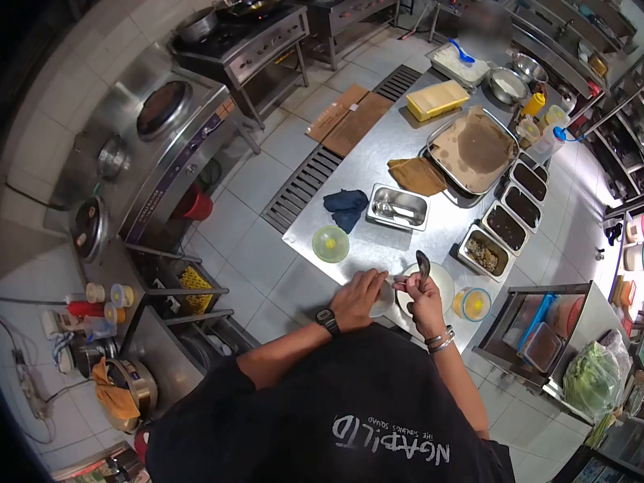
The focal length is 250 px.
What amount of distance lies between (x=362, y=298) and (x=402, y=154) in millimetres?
536

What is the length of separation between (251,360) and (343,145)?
1.517 meters

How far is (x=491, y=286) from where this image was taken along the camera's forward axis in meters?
0.656

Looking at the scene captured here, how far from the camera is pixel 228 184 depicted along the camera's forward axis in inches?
65.36

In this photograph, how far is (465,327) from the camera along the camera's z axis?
0.645m

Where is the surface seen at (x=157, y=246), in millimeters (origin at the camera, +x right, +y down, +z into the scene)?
(-1148, 29, 1438)

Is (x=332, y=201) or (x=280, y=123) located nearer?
(x=332, y=201)

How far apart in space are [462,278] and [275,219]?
47.51 inches

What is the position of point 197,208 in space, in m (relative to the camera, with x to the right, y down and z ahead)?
(-0.828, -0.212, 1.480)

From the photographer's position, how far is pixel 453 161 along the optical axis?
2.417 ft

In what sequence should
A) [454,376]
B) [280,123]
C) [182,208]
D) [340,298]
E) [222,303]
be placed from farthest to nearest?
[280,123]
[222,303]
[182,208]
[340,298]
[454,376]

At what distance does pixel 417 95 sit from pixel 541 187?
56.6 cm

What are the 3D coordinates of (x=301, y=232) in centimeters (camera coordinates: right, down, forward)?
(-6.6, -3.0, 78.6)

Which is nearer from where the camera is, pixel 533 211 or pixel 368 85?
pixel 533 211

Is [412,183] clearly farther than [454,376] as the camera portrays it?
Yes

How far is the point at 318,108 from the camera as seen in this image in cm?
166.5

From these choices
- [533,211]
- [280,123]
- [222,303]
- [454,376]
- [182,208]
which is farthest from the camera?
[280,123]

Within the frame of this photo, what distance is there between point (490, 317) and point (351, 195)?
1.268 m

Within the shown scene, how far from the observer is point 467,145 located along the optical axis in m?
0.738

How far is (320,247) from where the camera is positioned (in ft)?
2.289

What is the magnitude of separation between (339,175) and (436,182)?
325 millimetres

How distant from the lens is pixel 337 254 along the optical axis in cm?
71.2

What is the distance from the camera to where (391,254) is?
0.724 meters
